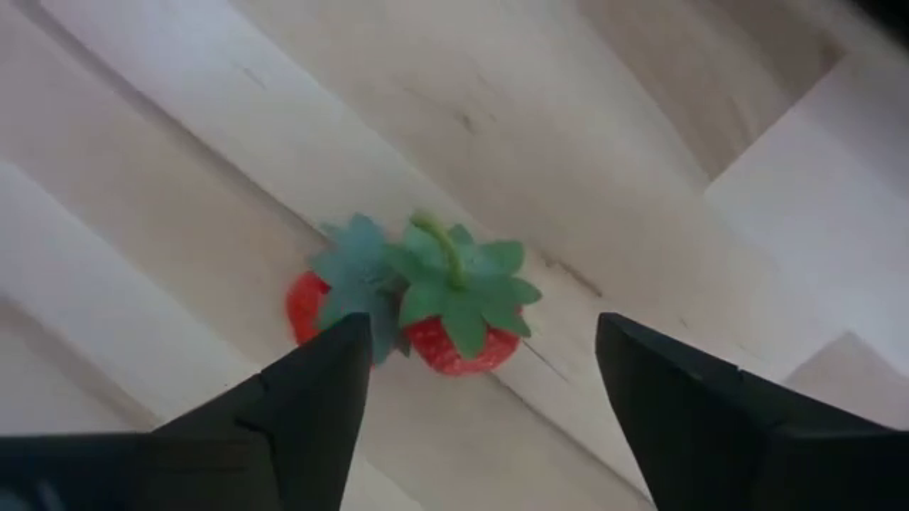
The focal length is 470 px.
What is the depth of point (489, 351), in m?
0.109
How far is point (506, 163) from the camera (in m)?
0.129
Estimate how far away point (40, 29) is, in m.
0.143
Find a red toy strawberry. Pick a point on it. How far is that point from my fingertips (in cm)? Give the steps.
Where the fingertips would meet: at (497, 333), depth ≈ 10.9 cm
Red toy strawberry: at (465, 295), depth ≈ 11.3 cm
Ahead = object depth - fingertip depth = 11.3 - 10.9 = 0.4 cm
Right of the fingertips ≈ -0.7 cm
Down from the fingertips ≈ -0.8 cm
Total distance = sqrt(ahead^2 + right^2 + down^2) = sqrt(0.4^2 + (-0.7)^2 + (-0.8)^2) = 1.1 cm
